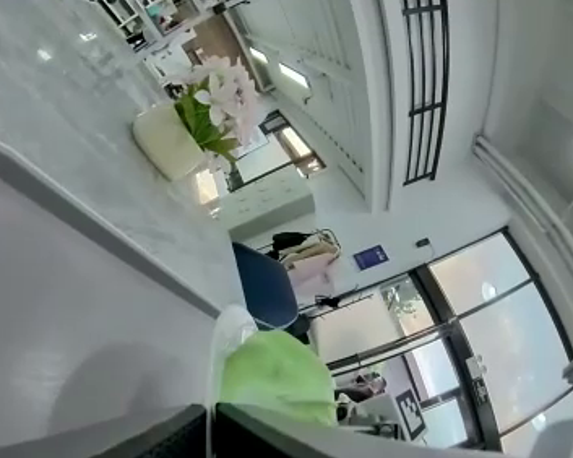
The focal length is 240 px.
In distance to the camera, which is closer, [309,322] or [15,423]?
[15,423]

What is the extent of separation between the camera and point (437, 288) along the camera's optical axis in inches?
132.15

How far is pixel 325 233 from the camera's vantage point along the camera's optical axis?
3667 millimetres

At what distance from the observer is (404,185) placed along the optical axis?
4255 mm

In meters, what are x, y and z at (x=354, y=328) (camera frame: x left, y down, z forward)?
(-0.943, 1.261, 3.122)

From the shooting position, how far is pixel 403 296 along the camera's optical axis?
342.1cm

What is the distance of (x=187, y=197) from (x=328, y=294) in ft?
9.895

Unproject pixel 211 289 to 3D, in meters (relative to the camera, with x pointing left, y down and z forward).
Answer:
(0.117, 0.096, 0.369)

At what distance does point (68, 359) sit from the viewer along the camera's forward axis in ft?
0.281

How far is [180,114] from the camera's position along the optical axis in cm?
34.3

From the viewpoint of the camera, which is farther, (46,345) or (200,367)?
(200,367)

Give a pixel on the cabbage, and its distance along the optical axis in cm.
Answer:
[275,377], 12.2 cm

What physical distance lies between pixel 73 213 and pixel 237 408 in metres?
0.159

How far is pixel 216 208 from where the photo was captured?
0.673 m

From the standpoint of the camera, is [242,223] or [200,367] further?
[242,223]

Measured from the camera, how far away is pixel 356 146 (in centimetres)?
400.4

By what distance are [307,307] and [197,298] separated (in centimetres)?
306.8

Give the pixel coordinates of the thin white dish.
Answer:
[224,346]

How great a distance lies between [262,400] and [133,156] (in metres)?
0.347
